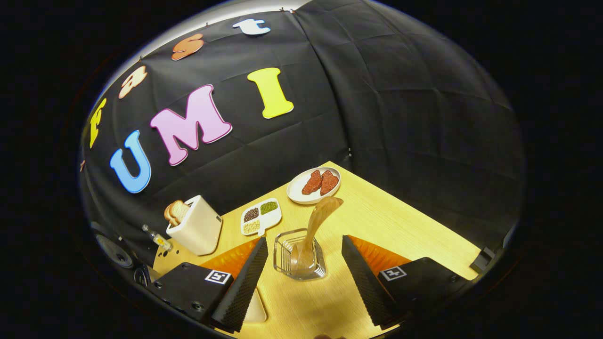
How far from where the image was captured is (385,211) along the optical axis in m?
0.325

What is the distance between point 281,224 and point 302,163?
0.454 metres

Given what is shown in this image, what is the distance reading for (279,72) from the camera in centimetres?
61.3

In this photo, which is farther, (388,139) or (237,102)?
(388,139)

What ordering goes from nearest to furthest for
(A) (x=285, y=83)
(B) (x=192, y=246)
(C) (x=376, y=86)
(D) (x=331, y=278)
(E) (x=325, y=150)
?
(D) (x=331, y=278) → (B) (x=192, y=246) → (C) (x=376, y=86) → (A) (x=285, y=83) → (E) (x=325, y=150)

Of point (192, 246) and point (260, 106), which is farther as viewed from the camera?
point (260, 106)

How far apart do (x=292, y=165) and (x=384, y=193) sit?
0.509 m

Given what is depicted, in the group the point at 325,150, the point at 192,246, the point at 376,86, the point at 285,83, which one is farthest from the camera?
the point at 325,150

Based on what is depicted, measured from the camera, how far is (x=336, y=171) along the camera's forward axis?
1.740 feet

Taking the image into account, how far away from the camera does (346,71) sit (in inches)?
24.31

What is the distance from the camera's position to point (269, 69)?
58.7cm

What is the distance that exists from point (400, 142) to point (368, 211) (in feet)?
1.645

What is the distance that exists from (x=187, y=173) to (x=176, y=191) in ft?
0.416

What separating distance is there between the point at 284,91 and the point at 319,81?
9.34 inches

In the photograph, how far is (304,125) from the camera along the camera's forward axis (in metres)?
0.757

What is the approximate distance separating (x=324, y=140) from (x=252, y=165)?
427 millimetres

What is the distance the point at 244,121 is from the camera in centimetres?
62.1

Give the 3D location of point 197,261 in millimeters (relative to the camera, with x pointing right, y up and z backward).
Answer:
(-386, -364, -355)

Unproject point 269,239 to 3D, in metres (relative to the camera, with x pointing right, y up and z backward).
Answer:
(-0.095, -0.215, -0.388)

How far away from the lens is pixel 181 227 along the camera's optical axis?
12.40 inches

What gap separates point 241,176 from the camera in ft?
2.237

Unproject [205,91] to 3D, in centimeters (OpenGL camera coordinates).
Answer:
(-44.9, 42.8, -48.7)

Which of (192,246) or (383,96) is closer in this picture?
(192,246)
